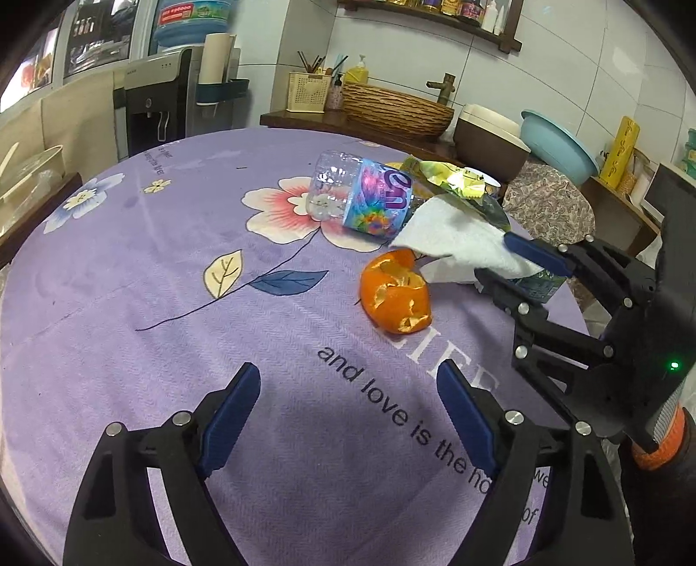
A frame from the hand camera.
Can you tell me whether pixel (465, 83) or the orange peel at (396, 296) is closer to the camera?
the orange peel at (396, 296)
If I'm looking through this camera, how far away is pixel (416, 75)?
0.812 m
Where in the image can you see any cloth?
(131, 270)
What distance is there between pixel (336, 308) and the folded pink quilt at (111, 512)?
not found
From the camera, how far is the bottle at (361, 200)?
0.206 m
Checking: how far is pixel (367, 301) from my camera right now?
0.180 m
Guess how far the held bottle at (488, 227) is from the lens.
no held bottle visible
